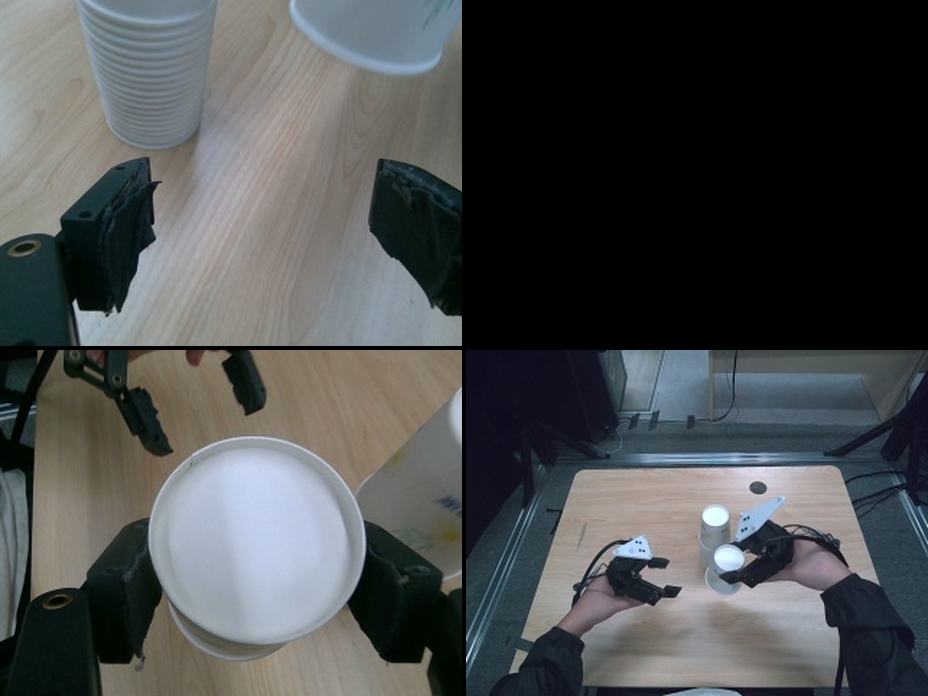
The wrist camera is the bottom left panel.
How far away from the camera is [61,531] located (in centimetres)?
29.2

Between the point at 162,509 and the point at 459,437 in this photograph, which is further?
the point at 459,437

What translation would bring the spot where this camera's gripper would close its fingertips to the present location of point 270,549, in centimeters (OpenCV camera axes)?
(0.4, 0.1, -3.0)

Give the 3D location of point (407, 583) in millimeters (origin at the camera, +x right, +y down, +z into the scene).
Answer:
(40, 13, 71)

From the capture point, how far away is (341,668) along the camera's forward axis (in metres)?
0.24

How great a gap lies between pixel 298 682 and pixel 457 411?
206 millimetres

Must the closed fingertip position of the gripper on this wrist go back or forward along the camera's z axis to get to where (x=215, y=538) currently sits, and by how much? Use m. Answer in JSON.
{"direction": "back", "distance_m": 0.029}

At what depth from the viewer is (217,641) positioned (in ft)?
0.26

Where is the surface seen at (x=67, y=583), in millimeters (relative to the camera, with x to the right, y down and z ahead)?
(-145, 53, 272)

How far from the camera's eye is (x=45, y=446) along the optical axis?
1.087ft

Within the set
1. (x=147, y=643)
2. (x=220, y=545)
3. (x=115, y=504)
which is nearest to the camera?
(x=220, y=545)

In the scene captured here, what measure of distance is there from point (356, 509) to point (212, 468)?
0.04 meters

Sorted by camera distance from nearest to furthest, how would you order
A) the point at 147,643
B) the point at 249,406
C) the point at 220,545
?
the point at 220,545
the point at 249,406
the point at 147,643

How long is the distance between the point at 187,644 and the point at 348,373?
0.34 meters

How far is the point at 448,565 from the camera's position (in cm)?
15.2

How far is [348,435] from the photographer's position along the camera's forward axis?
330 millimetres

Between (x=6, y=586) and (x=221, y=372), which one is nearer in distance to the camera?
(x=6, y=586)

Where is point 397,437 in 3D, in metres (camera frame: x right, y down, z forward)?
(0.173, -0.089, 0.328)

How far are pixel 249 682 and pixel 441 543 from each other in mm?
170

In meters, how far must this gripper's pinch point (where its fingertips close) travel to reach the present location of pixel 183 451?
0.23

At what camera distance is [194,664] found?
0.803 ft

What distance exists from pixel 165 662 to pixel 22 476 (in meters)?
0.27

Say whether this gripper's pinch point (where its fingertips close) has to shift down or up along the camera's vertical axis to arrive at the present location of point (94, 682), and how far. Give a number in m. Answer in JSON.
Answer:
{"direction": "down", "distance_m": 0.020}

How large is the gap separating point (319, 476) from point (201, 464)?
3.4 centimetres

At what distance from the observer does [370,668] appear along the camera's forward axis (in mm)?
242

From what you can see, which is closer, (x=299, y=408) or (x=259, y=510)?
(x=259, y=510)

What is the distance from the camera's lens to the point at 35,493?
12.12 inches
